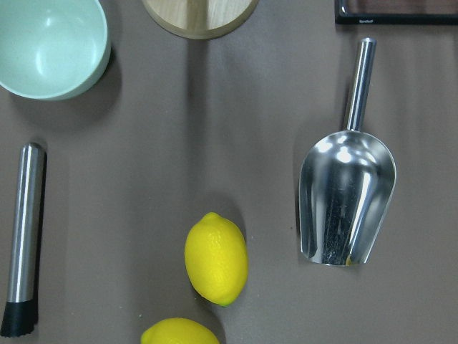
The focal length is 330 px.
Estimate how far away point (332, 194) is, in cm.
34.9
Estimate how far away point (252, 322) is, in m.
0.368
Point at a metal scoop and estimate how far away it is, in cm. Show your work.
Pixel: (347, 179)
Opposite edges: (318, 142), (395, 168)
Apparent size = √((395 − 318)² + (168 − 142)²) = 81 px
True size ≈ 8.1 cm
Distance from the camera = focal length × true size ÷ apparent size = 330 × 8.1 ÷ 81 = 33.0 cm
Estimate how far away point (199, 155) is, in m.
0.384
